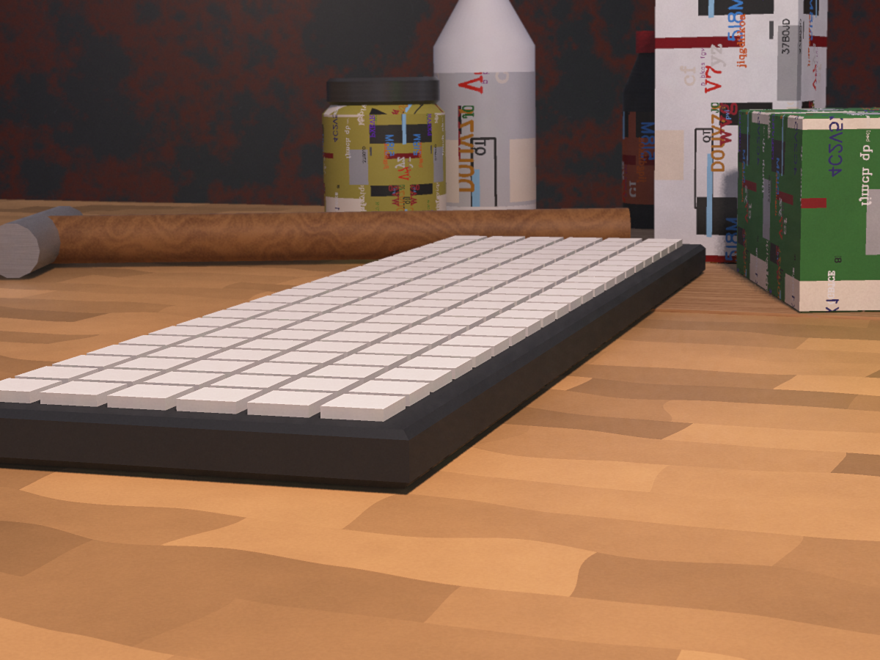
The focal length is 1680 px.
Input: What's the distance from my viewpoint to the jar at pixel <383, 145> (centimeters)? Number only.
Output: 92.3
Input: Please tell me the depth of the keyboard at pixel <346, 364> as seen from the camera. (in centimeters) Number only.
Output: 46.0
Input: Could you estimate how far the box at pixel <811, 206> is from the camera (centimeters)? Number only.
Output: 65.5
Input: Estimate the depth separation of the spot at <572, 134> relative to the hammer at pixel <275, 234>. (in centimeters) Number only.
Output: 249.3
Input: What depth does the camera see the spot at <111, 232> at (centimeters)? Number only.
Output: 85.8
